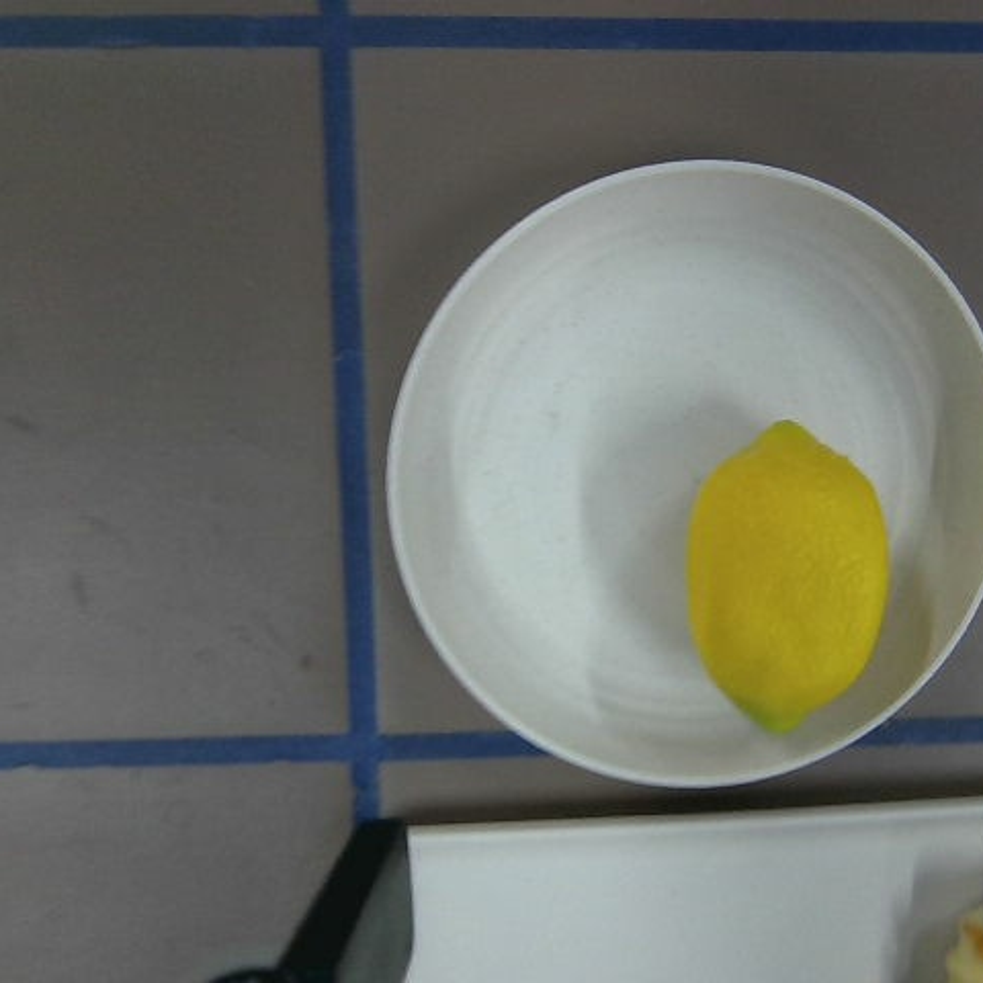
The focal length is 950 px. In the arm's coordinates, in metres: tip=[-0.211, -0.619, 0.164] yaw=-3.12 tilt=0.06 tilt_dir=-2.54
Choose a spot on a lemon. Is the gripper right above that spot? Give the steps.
Lemon: at (789, 564)
Going straight down, the gripper lands at: (634, 621)
Gap right in the image ≈ 0.042 m
Gap up in the image ≈ 0.027 m
Image right, in the arm's axes = (cos(yaw), sin(yaw)) = (cos(-3.12), sin(-3.12)) = (-1.000, -0.022)
Image up, in the arm's axes = (-sin(yaw), cos(yaw)) = (0.022, -1.000)
Move = gap right · image right + gap up · image up = 0.042 · (-1.000, -0.022) + 0.027 · (0.022, -1.000) = (-0.041, -0.028) m
New position = tip + move = (-0.211, -0.619) + (-0.041, -0.028) = (-0.252, -0.647) m
Distance to move = √((-0.041)² + (-0.028)²) = 0.050 m
Lined up (within 0.02 m)? 0.050 ≥ 0.02, so no
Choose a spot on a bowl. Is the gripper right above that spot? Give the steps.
Bowl: at (685, 306)
Going straight down, the gripper lands at: (634, 621)
Gap right in the image ≈ 0.019 m
Gap up in the image ≈ 0.107 m
Image right, in the arm's axes = (cos(yaw), sin(yaw)) = (cos(-3.12), sin(-3.12)) = (-1.000, -0.022)
Image up, in the arm's axes = (-sin(yaw), cos(yaw)) = (0.022, -1.000)
Move = gap right · image right + gap up · image up = 0.019 · (-1.000, -0.022) + 0.107 · (0.022, -1.000) = (-0.017, -0.107) m
New position = tip + move = (-0.211, -0.619) + (-0.017, -0.107) = (-0.228, -0.726) m
Distance to move = √((-0.017)² + (-0.107)²) = 0.108 m
Lined up (within 0.02 m)? 0.108 ≥ 0.02, so no
